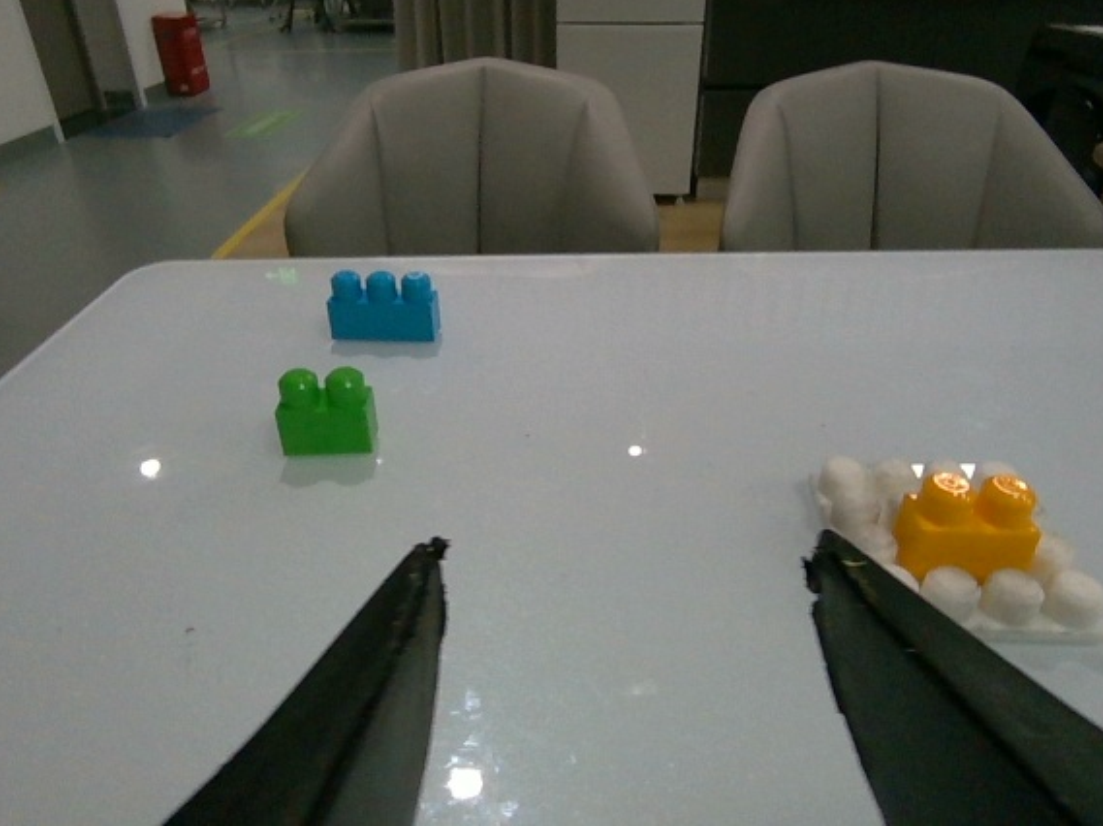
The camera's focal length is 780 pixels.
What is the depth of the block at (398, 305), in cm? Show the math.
Actual span ≈ 9.7 cm
Edges: (328, 305), (437, 305)
Span in the image = 437 - 328 = 109 px
Depth = focal length × actual span / span in the image = 780 × 9.7 / 109 = 69.4 cm
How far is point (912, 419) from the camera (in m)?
0.584
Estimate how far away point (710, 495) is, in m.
0.511
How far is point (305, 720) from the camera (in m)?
0.068
